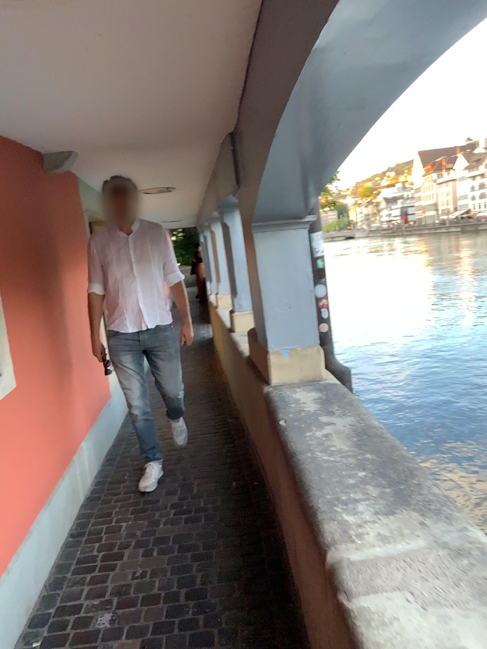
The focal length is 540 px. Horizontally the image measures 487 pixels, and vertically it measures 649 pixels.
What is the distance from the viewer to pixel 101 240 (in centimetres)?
344

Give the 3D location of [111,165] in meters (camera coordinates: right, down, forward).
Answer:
(-0.86, -1.01, 3.56)

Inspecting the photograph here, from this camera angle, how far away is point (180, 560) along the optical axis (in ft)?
8.30

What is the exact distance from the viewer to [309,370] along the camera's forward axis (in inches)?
115

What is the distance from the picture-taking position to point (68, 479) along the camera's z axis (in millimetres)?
2988

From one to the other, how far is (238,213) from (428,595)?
77.1 inches

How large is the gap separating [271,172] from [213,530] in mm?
1834

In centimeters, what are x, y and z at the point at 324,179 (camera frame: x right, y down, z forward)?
(31, -53, 206)

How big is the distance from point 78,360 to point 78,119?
1775 millimetres

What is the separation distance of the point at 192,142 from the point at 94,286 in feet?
3.77

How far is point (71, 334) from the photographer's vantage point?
3518mm

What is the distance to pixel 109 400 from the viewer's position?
453 cm

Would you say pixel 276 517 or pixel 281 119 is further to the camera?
pixel 276 517

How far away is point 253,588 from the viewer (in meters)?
2.27

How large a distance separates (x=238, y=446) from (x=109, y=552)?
142cm

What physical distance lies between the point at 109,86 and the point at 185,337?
6.52 feet

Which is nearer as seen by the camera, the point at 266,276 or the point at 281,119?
the point at 281,119

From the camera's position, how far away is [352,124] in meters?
1.49

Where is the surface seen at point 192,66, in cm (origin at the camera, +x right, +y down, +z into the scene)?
(-16, -81, 175)

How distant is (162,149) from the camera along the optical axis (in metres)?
3.27

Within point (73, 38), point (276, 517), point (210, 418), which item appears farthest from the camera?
point (210, 418)

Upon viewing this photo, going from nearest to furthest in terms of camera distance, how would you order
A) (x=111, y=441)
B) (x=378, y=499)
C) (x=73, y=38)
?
1. (x=73, y=38)
2. (x=378, y=499)
3. (x=111, y=441)

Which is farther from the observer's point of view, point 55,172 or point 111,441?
point 111,441
